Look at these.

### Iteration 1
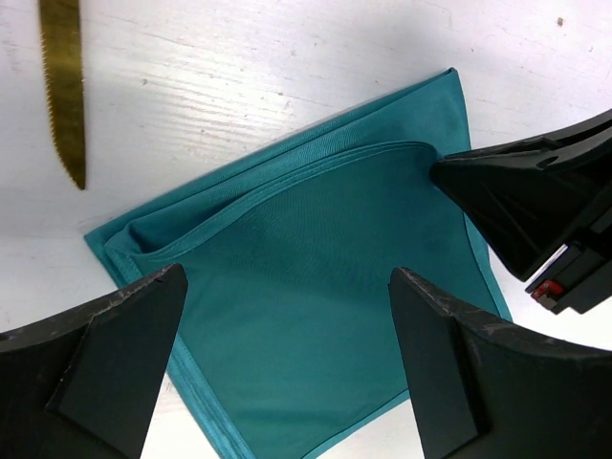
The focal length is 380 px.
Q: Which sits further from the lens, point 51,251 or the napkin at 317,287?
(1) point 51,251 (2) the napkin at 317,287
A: (2)

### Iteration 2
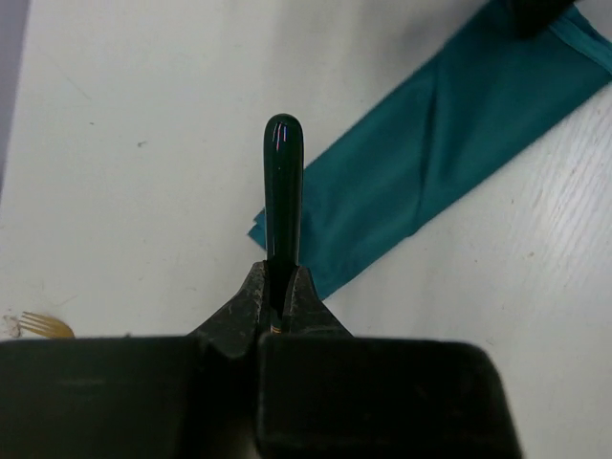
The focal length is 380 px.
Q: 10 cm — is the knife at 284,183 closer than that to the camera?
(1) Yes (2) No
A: (2)
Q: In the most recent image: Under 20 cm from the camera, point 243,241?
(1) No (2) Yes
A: (1)
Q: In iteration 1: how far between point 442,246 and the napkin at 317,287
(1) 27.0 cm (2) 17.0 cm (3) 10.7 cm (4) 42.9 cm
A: (3)
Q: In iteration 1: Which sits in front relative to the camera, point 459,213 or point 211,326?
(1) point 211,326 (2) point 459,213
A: (1)
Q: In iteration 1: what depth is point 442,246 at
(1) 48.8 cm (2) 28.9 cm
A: (2)
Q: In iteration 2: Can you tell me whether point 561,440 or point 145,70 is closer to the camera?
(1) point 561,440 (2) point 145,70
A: (1)
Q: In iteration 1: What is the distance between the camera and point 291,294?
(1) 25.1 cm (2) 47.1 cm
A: (1)
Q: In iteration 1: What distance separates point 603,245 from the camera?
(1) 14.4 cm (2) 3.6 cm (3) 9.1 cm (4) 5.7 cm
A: (1)
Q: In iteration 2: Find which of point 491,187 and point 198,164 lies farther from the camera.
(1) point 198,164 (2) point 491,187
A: (1)
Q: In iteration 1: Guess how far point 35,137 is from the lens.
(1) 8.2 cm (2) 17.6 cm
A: (2)
